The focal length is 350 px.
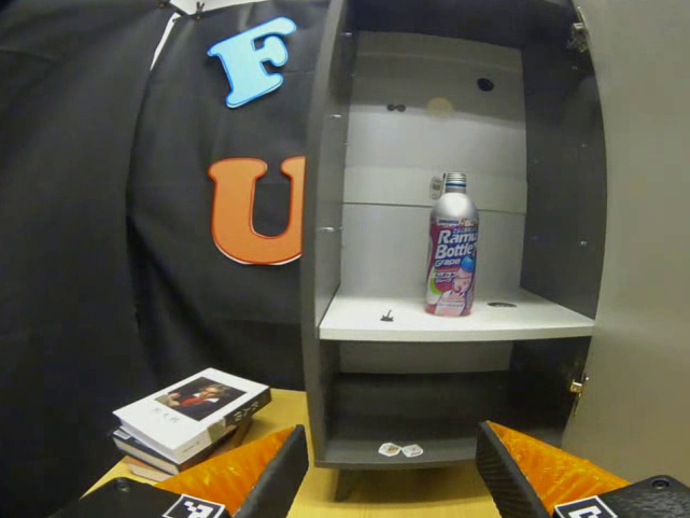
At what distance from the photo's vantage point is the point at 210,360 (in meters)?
0.830

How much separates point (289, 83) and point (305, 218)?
2.142ft

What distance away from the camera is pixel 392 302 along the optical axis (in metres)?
0.471

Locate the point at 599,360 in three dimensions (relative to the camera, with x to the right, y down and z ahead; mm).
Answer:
(301, 136, 312)

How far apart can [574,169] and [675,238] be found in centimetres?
22.8

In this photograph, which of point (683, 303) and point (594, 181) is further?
point (594, 181)

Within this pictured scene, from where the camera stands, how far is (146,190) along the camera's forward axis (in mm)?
774

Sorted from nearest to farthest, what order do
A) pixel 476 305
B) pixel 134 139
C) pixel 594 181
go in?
pixel 594 181, pixel 476 305, pixel 134 139

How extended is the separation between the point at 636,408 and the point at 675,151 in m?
0.304

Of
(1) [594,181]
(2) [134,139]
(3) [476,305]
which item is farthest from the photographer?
(2) [134,139]

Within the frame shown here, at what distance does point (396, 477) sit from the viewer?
0.441m

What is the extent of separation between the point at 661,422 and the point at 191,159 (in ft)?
3.367

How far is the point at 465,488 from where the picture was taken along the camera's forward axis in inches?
15.56

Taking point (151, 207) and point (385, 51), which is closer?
point (385, 51)

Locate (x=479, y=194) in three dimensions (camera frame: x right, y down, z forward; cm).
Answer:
(23.3, -13.3, 56.4)

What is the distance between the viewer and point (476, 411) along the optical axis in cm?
43.8

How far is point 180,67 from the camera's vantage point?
0.757 meters

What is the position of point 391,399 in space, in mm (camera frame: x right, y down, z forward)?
(67, 252, 500)

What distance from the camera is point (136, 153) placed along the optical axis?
75.3 centimetres

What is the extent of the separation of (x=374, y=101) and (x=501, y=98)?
24.5 centimetres

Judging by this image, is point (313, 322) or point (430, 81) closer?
point (313, 322)

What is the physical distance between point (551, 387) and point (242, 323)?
2.195ft

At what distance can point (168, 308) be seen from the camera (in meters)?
0.824
